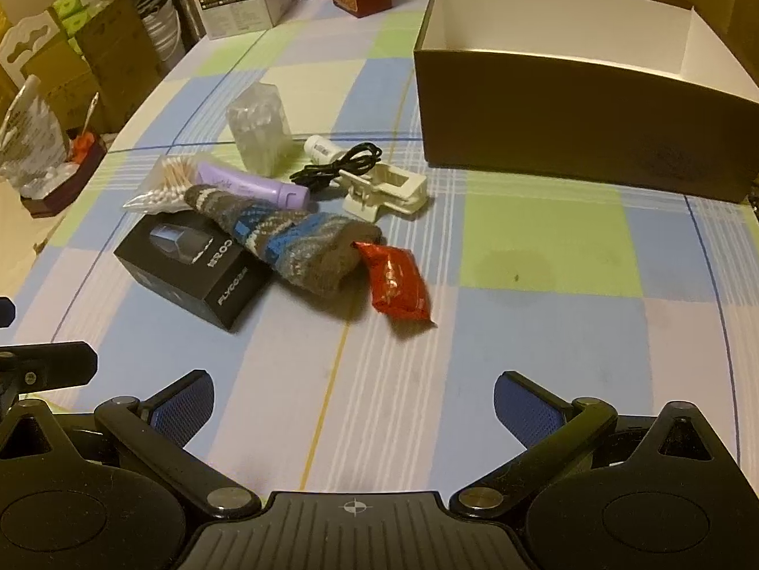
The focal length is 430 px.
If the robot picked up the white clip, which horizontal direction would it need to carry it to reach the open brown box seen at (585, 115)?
Right.

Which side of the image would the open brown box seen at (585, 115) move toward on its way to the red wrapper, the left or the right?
Left.

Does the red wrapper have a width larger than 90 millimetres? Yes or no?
No.

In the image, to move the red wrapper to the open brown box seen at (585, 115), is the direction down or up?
Up.

